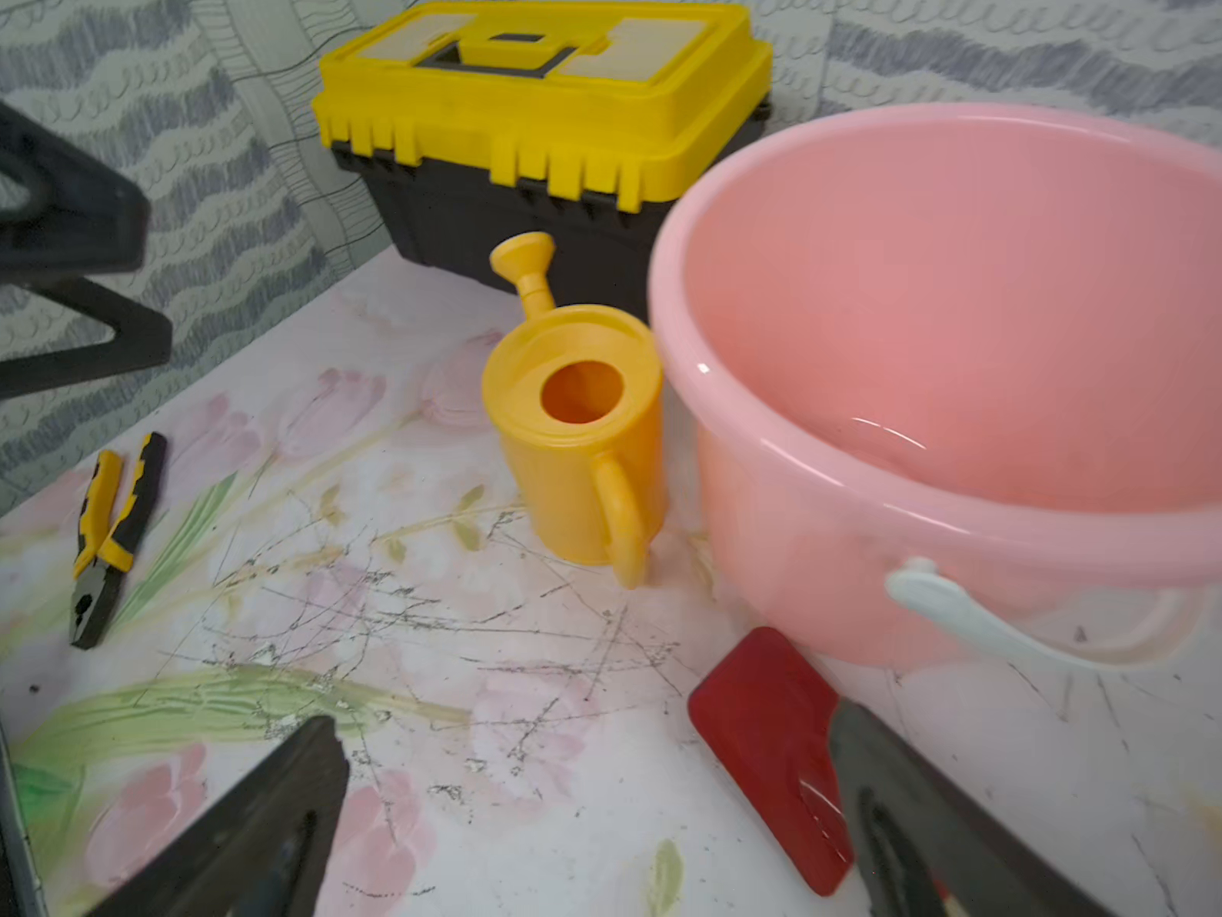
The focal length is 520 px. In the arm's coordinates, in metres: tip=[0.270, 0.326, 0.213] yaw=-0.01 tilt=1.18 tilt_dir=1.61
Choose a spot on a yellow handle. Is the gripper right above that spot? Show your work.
Yellow handle: pixel (611, 482)
Where the gripper would land: (636, 855)
Gap right in the picture: about 0.002 m
Gap up in the picture: about 0.120 m
Picture right, in the arm's axes = (cos(yaw), sin(yaw)) = (cos(-0.01), sin(-0.01)) = (1.000, -0.010)
Picture up, in the arm's axes = (-sin(yaw), cos(yaw)) = (0.010, 1.000)
Move = gap right * picture right + gap up * picture up = 0.002 * (1.000, -0.010) + 0.120 * (0.010, 1.000) = (0.003, 0.120) m
Goal = tip + move = (0.270, 0.326) + (0.003, 0.120) = (0.273, 0.446) m
Distance to move = sqrt(0.003^2 + 0.120^2) = 0.120 m
Lined up (within 0.02 m)? 0.120 >= 0.02, so no
